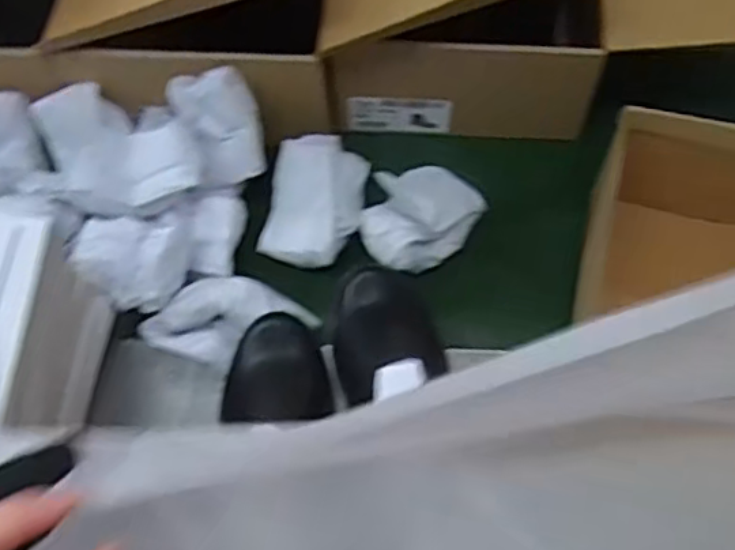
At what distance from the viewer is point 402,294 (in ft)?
2.400

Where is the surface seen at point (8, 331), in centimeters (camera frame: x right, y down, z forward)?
(-23.5, 3.7, 53.3)

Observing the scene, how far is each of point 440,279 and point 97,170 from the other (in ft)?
1.031

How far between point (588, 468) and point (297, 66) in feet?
1.625

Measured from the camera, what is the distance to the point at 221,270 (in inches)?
27.64

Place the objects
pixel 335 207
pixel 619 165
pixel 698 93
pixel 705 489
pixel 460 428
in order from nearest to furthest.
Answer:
1. pixel 705 489
2. pixel 460 428
3. pixel 619 165
4. pixel 335 207
5. pixel 698 93

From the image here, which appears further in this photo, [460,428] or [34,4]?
[34,4]

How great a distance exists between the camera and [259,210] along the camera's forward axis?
743 mm

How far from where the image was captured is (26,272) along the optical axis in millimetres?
555

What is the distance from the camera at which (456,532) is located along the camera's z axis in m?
0.345

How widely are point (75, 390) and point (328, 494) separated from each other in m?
0.344

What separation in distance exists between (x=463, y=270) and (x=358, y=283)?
12.2cm

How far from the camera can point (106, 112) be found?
2.534 feet

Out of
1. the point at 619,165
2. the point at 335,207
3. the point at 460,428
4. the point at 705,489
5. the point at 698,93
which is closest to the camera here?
the point at 705,489

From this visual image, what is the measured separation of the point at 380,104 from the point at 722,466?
21.85 inches

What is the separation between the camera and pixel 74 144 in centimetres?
78.4

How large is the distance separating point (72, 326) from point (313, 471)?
32.9 centimetres

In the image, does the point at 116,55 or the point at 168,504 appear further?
the point at 116,55

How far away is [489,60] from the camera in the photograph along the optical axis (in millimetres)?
768

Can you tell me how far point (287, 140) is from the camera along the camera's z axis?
74.9 cm

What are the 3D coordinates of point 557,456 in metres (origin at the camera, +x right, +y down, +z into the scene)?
(0.084, 0.081, 0.350)

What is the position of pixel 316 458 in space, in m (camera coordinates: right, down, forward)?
(-0.022, 0.080, 0.349)

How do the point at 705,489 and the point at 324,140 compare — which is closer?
the point at 705,489
